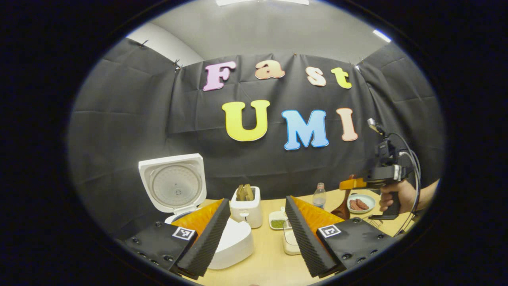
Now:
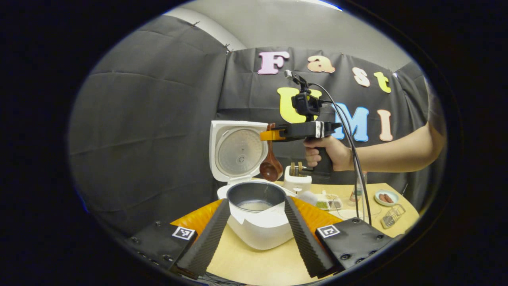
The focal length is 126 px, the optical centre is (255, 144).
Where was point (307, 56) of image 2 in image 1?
[255, 62]
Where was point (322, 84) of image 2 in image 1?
[270, 92]
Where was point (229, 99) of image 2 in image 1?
[176, 122]
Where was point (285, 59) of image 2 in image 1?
[231, 70]
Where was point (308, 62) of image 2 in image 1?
[256, 70]
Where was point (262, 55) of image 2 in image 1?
[208, 69]
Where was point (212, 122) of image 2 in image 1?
[139, 164]
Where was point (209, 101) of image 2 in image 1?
[157, 127]
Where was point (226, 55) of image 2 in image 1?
[175, 73]
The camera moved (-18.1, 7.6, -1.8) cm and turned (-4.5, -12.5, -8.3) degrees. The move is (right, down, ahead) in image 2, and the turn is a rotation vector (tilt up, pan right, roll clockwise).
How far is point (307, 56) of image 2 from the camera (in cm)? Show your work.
Same point in image 1: (255, 62)
Lens distortion: too large to triangulate
Depth by eye ≈ 82.8 cm
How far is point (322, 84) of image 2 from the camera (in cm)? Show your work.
Same point in image 1: (270, 92)
Lens distortion: too large to triangulate
Depth by eye ≈ 82.8 cm
